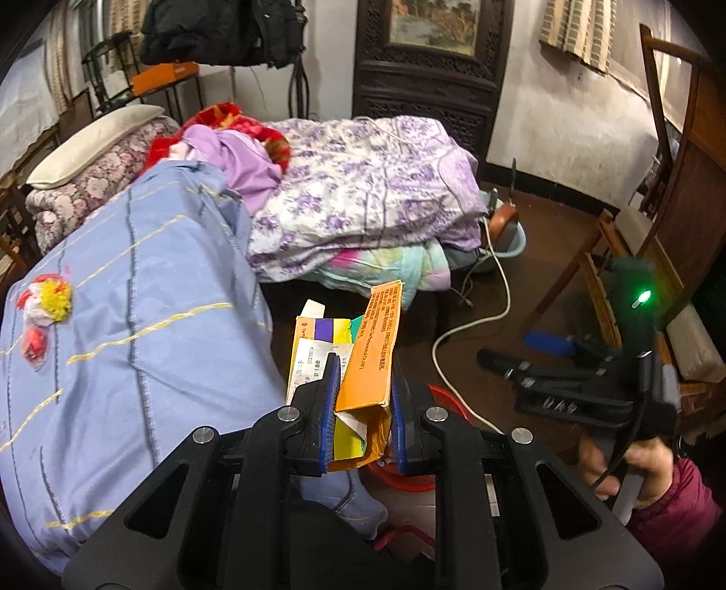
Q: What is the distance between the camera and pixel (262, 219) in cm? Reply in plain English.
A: As far as I can tell, pixel (262, 219) is 53.5 centimeters from the camera.
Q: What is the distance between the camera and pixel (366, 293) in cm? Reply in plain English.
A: As far as I can tell, pixel (366, 293) is 58.1 centimeters from the camera.
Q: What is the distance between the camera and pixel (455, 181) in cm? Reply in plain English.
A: As far as I can tell, pixel (455, 181) is 45.4 centimeters from the camera.
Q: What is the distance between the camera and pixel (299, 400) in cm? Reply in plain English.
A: As far as I can tell, pixel (299, 400) is 8.6 centimeters from the camera.
